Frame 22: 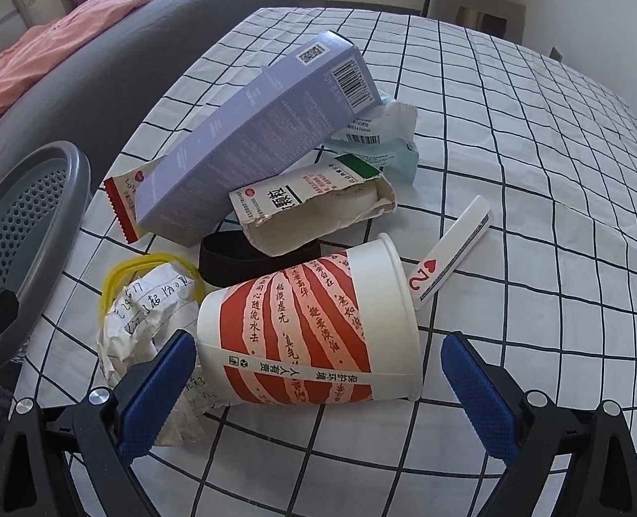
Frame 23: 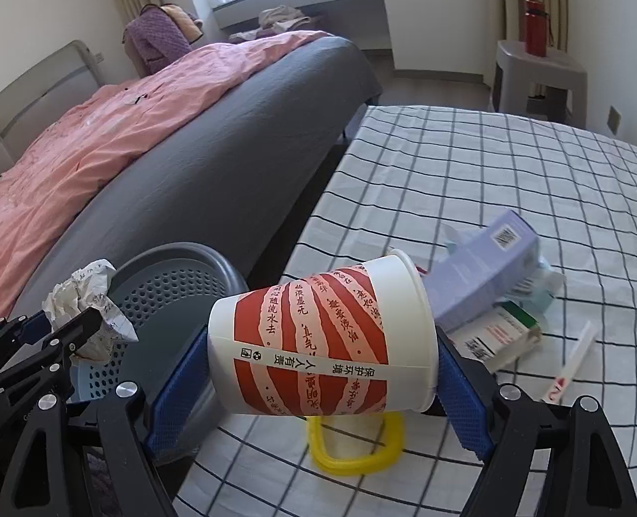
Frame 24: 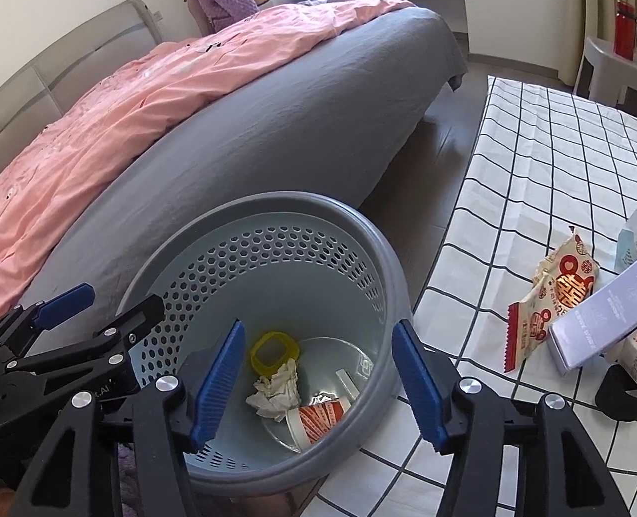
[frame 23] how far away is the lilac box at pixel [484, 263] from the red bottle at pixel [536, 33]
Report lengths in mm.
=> 926 millimeters.
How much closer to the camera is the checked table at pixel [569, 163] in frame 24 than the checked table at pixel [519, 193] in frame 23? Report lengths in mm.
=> 64 millimeters.
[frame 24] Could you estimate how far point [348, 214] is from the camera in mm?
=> 244 millimeters.
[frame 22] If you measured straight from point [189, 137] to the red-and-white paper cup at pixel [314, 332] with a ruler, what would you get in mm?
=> 126 millimeters.
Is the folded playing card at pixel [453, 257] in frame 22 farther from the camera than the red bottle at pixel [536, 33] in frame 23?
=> No.
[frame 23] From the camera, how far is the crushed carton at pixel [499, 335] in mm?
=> 182 millimeters.
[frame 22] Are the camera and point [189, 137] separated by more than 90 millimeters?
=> Yes.
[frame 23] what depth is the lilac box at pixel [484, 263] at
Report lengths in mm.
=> 172 millimeters.
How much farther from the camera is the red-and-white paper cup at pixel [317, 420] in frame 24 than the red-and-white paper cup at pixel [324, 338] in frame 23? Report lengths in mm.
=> 234 millimeters.
